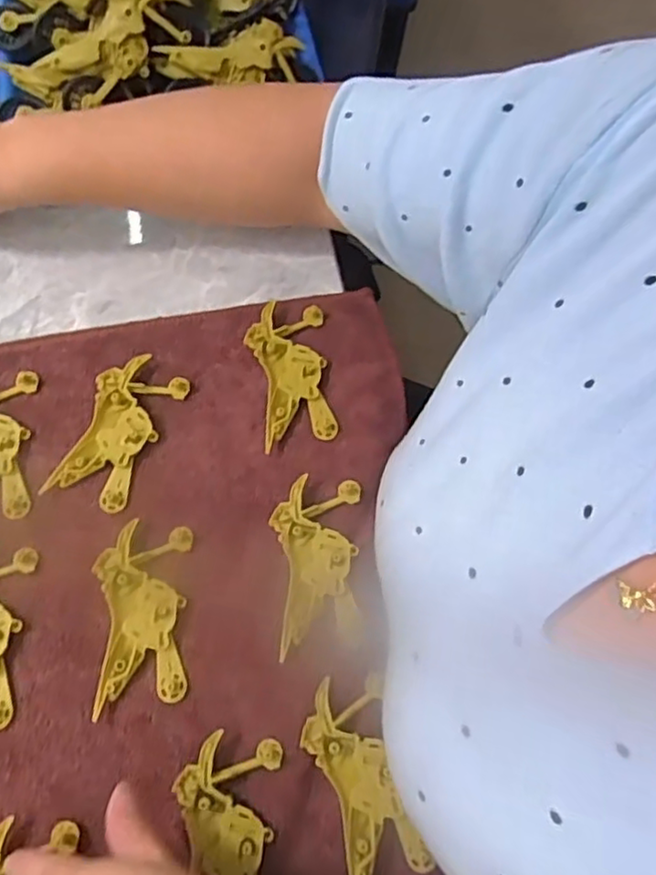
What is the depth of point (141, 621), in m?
0.370
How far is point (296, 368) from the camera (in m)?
0.430
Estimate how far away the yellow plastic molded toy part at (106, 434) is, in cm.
41.8
